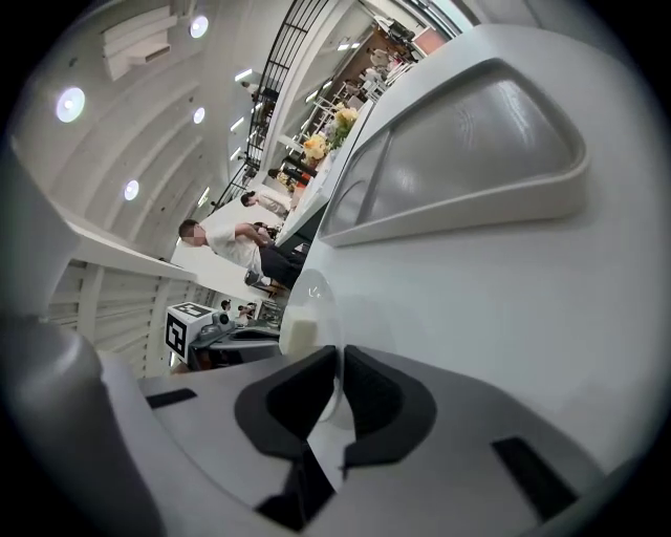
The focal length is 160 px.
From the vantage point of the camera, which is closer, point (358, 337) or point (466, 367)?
point (466, 367)

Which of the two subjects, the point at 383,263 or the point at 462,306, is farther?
the point at 383,263

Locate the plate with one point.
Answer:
(323, 305)

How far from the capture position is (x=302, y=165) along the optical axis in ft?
2.474

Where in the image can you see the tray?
(473, 146)

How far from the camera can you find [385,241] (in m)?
0.169

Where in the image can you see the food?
(296,337)

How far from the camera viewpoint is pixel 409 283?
0.412 ft

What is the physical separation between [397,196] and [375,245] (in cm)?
6.0

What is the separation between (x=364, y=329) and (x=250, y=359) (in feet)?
0.493

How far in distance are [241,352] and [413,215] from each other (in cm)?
24.2

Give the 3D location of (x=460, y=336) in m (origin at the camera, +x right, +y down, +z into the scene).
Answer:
(0.074, 0.041, 0.078)

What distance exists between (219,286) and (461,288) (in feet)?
15.501

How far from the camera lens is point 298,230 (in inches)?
29.07

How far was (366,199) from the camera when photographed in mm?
201

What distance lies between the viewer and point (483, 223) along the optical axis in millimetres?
82

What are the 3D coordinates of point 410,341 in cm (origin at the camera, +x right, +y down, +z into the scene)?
(5.4, 5.5, 10.7)

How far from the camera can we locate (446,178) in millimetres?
106

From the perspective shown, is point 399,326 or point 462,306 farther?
point 399,326

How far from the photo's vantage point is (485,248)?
7.9 centimetres
